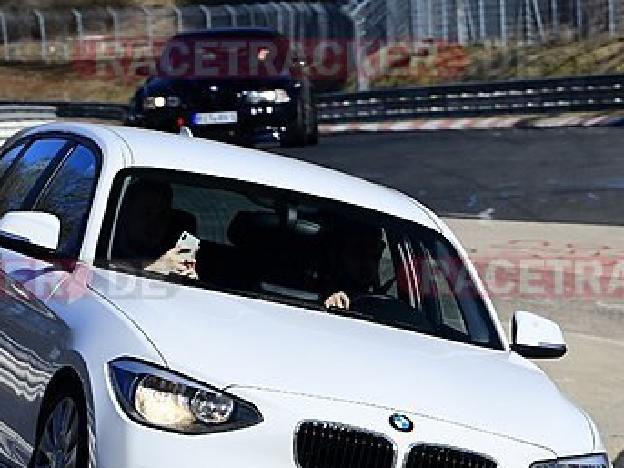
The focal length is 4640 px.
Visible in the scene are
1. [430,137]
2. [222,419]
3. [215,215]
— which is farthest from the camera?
[430,137]

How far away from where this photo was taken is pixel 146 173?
60.0ft

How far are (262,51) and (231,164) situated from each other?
38924mm

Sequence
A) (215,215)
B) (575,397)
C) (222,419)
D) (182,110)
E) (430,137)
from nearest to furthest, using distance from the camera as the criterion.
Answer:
(222,419), (215,215), (575,397), (182,110), (430,137)

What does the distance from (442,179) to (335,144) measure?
39.0ft

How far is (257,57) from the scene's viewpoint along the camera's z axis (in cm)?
5733

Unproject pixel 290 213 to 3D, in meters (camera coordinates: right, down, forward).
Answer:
(-0.09, -0.08, 18.29)

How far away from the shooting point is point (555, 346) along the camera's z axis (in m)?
17.9

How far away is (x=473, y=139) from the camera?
222 ft

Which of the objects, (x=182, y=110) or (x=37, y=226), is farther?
(x=182, y=110)

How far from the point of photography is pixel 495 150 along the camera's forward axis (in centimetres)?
6176

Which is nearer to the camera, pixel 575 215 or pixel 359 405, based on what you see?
pixel 359 405

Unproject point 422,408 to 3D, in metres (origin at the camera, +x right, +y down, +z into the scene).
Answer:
(0.37, 0.59, 15.61)

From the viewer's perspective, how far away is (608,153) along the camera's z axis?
59.8m

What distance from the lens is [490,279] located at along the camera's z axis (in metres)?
37.3

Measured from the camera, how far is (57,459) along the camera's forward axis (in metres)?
16.1

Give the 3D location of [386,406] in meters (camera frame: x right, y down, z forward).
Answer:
(0.25, 0.58, 15.48)

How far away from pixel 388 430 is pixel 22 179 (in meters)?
4.75

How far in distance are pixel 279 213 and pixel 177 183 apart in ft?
1.38

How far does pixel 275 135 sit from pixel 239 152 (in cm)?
3710

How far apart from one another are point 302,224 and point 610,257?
21286mm

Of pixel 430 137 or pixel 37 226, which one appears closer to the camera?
pixel 37 226

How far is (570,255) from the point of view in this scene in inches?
1557
